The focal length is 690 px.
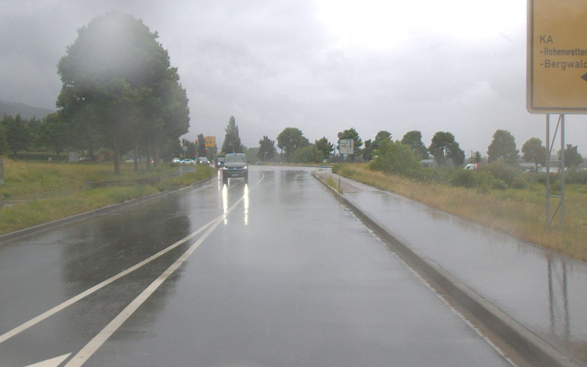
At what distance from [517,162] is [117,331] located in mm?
9345

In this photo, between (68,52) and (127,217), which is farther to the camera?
(68,52)

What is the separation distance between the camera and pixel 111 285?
841 centimetres

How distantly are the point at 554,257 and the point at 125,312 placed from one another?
21.6 feet

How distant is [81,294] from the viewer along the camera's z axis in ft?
26.1

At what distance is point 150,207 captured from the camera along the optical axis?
28.1m

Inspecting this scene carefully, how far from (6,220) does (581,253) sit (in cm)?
1223

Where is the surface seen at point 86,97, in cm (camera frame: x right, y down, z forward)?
(-1459, -583, 4854)

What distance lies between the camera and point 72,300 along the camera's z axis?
758 centimetres

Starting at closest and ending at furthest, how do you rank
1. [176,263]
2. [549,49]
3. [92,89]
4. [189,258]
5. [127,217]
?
[176,263], [189,258], [549,49], [127,217], [92,89]

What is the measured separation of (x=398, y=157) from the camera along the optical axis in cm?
5957

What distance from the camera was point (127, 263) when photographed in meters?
10.1

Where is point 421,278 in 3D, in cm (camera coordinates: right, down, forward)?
(161, 114, 867)

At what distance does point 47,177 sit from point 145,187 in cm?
793

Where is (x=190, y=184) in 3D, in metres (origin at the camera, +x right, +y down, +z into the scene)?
(-6.24, 0.05, 41.73)

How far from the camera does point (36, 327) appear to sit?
251 inches

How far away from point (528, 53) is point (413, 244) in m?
4.58

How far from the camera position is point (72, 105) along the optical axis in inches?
1974

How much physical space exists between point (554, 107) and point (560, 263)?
374 cm

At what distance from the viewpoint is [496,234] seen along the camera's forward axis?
13.2 m

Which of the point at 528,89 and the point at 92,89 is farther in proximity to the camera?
the point at 92,89

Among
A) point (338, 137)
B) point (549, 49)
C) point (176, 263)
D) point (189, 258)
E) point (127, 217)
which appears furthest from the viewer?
point (338, 137)
